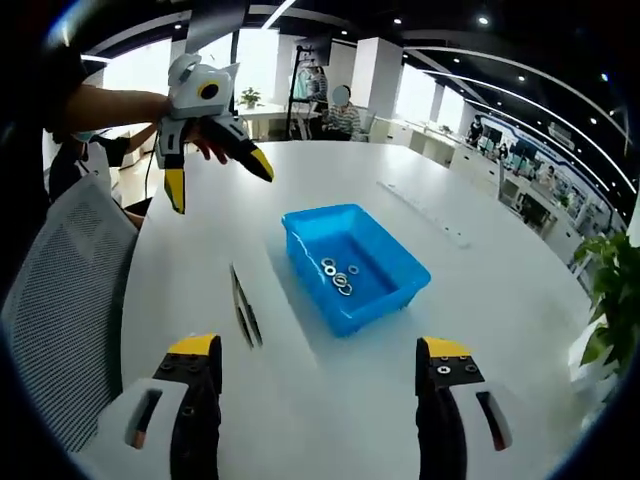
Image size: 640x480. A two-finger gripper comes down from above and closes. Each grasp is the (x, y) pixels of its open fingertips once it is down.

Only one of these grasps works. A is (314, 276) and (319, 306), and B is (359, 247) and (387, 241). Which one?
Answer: B

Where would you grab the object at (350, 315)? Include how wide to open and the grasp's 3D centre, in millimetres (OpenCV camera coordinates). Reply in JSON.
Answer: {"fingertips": [[284, 270], [316, 257]], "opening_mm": 45, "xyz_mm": [-25, 23, 251]}

